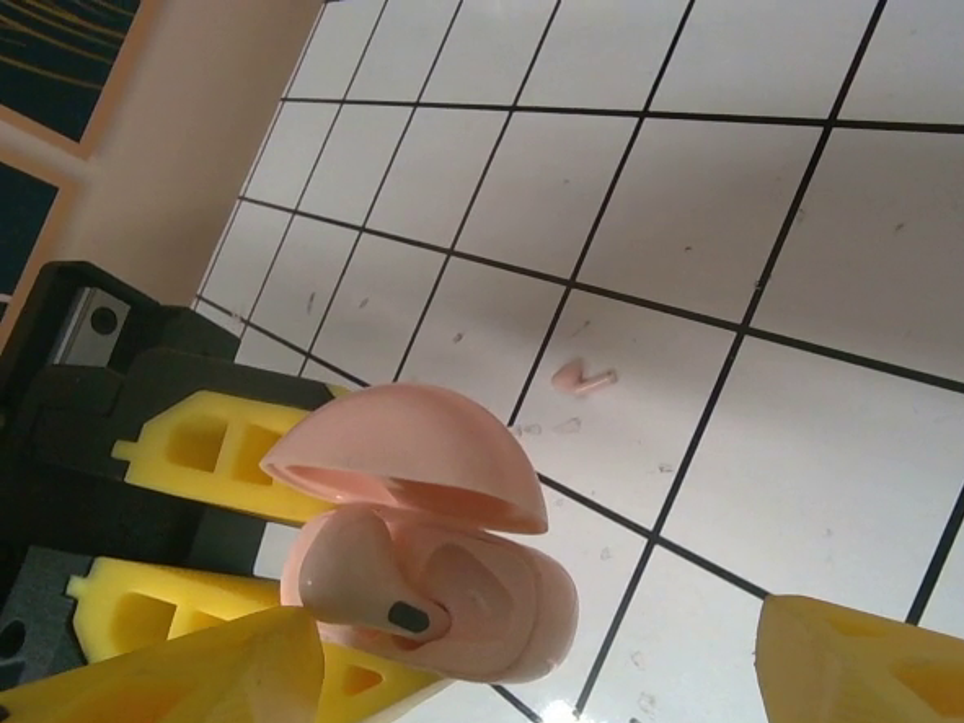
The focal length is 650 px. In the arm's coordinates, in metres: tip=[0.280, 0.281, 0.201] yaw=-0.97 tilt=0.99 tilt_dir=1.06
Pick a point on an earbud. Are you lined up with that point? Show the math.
Earbud: pixel (349, 583)
Going straight down, the gripper lands at: (535, 636)
Offset right in the image ~ -0.022 m
Offset up in the image ~ 0.007 m
Image right, in the arm's axes = (cos(yaw), sin(yaw)) = (cos(-0.97), sin(-0.97)) = (0.565, -0.825)
Image up, in the arm's axes = (-sin(yaw), cos(yaw)) = (0.825, 0.565)
Move = offset right * image right + offset up * image up = -0.022 * (0.565, -0.825) + 0.007 * (0.825, 0.565) = (-0.007, 0.022) m
Target = tip + move = (0.280, 0.281) + (-0.007, 0.022) = (0.273, 0.303) m
Length of the move = sqrt((-0.007)**2 + 0.022**2) = 0.023 m
Lined up (within 0.02 m)? 0.023 >= 0.02, so no
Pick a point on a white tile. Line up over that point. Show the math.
White tile: pixel (910, 268)
Going straight down, the gripper lands at: (535, 636)
Offset right in the image ~ 0.059 m
Offset up in the image ~ 0.135 m
Image right, in the arm's axes = (cos(yaw), sin(yaw)) = (cos(-0.97), sin(-0.97)) = (0.565, -0.825)
Image up, in the arm's axes = (-sin(yaw), cos(yaw)) = (0.825, 0.565)
Move = offset right * image right + offset up * image up = 0.059 * (0.565, -0.825) + 0.135 * (0.825, 0.565) = (0.145, 0.028) m
Target = tip + move = (0.280, 0.281) + (0.145, 0.028) = (0.425, 0.309) m
Length of the move = sqrt(0.145**2 + 0.028**2) = 0.148 m
Lined up to begin with (within 0.02 m)? 0.148 >= 0.02, so no
